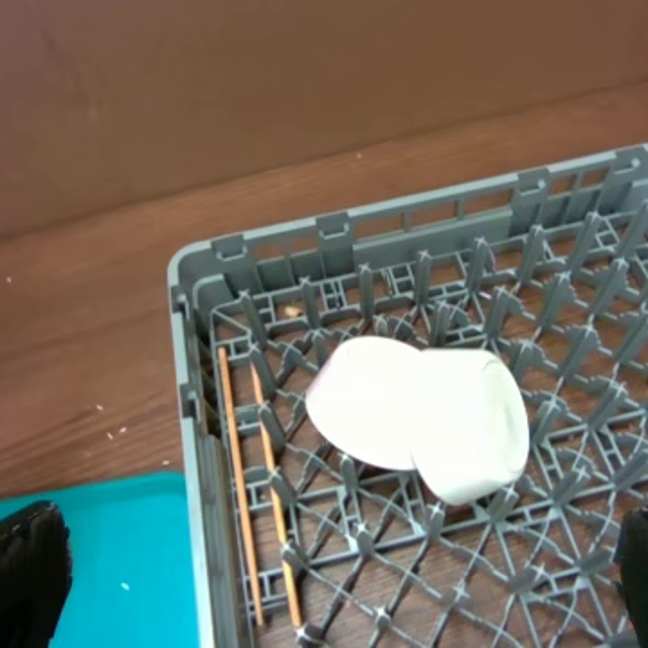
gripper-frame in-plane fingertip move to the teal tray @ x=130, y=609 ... left by 171 mm and down by 327 mm
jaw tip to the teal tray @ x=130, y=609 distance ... 446 mm
